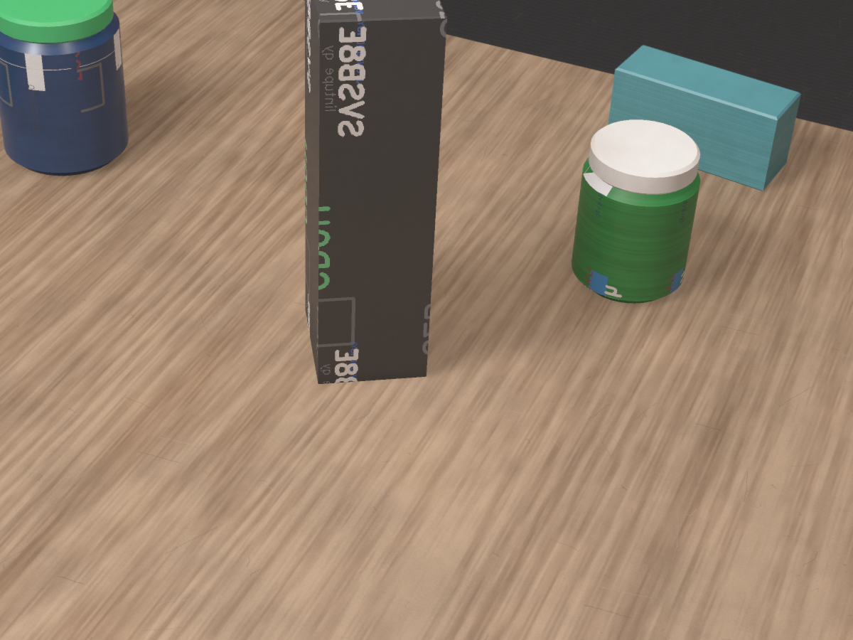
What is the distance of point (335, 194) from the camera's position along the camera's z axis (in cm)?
81.8

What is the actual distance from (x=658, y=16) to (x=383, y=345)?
1987 millimetres

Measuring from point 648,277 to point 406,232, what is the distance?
18.3 centimetres

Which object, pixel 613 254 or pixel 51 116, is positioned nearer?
pixel 613 254

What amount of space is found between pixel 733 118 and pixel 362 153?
35.2 centimetres

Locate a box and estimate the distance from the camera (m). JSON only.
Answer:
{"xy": [371, 183], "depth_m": 0.818}

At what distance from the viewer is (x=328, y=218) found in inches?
32.55

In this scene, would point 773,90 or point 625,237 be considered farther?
point 773,90

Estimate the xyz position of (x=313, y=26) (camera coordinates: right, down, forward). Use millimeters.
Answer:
(-56, -146, 788)

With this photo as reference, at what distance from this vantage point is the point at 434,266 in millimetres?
991

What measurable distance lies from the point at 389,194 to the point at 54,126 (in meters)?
0.30

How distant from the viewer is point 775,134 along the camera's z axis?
1.05 metres

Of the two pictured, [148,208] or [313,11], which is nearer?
[313,11]

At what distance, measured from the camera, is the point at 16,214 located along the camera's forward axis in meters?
1.02

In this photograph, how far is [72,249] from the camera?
0.99 meters

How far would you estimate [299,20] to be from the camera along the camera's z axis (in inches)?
49.23

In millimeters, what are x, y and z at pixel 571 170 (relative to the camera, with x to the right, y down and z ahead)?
(99, -103, 1090)

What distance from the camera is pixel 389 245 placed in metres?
0.84
